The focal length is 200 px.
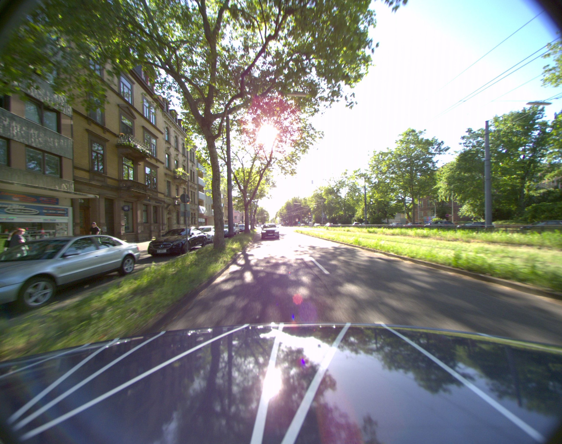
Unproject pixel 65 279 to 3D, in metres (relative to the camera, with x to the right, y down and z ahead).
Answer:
(-4.97, 1.28, 4.53)

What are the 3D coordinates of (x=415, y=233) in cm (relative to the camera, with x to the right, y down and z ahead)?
(1071, 74, 1584)

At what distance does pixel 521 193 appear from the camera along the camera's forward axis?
115 ft

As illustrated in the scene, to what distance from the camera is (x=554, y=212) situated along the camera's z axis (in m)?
26.4

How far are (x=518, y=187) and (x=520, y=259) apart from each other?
148ft

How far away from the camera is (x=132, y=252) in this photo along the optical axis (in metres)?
6.95

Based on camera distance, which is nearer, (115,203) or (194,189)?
(115,203)

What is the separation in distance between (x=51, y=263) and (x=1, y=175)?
10.2 meters

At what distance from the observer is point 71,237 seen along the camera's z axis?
42.1 ft

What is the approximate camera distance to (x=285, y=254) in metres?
10.6

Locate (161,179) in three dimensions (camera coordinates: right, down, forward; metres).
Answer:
(-14.82, -5.52, 24.21)

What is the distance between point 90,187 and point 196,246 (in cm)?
877

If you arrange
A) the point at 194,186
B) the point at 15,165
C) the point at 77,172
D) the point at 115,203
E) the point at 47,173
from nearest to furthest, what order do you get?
the point at 15,165 < the point at 47,173 < the point at 77,172 < the point at 115,203 < the point at 194,186

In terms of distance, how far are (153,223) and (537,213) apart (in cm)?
5184

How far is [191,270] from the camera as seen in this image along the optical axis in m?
6.47

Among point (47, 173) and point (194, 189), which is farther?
point (194, 189)

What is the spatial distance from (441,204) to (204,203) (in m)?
63.3

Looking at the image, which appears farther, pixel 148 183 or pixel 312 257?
pixel 148 183

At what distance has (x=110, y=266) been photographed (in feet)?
19.2

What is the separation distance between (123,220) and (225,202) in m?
45.4

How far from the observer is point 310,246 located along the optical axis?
13153 mm

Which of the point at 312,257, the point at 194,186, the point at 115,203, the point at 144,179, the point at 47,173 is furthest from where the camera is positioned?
the point at 194,186

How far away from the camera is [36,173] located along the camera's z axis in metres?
12.4
